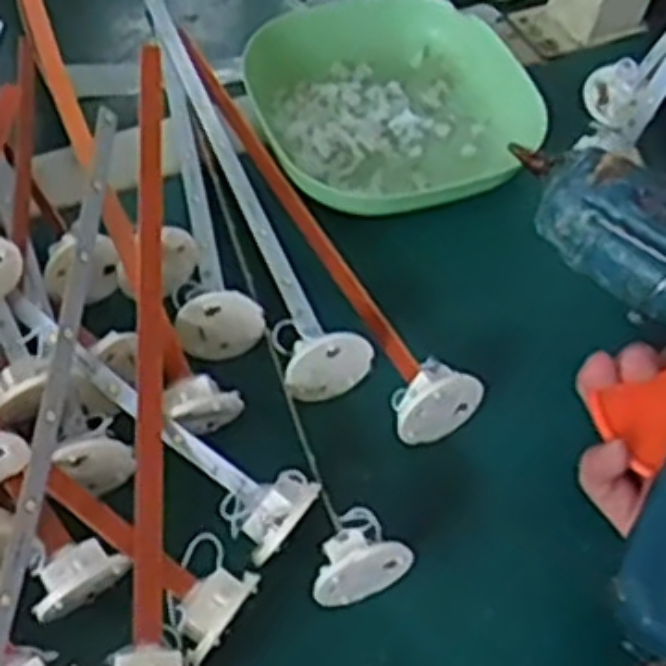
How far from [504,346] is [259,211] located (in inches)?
5.27

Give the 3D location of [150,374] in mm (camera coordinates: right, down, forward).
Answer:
(-74, 17, 425)

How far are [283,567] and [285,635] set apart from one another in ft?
0.082

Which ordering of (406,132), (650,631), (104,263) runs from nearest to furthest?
(650,631) → (104,263) → (406,132)

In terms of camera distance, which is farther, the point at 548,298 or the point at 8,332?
the point at 548,298

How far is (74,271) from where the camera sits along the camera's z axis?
0.414 meters

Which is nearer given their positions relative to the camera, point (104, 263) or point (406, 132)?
point (104, 263)

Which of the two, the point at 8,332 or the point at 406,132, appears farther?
the point at 406,132

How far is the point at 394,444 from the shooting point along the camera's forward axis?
459mm

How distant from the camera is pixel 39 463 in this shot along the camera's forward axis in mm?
380

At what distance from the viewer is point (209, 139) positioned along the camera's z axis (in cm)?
55.2

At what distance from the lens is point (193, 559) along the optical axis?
0.395m

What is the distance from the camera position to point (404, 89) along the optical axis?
1.903 ft

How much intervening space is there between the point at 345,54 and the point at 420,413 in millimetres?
240

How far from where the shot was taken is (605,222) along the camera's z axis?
43.5 cm

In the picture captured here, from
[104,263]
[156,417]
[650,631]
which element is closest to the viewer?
[650,631]

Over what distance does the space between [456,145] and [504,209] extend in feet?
0.212

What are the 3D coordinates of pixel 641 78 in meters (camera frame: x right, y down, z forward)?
(0.159, -0.132, 0.568)

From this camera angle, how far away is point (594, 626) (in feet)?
1.405

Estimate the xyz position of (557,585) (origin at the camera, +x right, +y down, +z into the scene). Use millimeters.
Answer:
(89, 101, 437)

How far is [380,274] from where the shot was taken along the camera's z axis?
20.38 inches

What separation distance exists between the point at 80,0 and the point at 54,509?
360 mm

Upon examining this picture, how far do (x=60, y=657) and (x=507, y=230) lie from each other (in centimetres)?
28.7
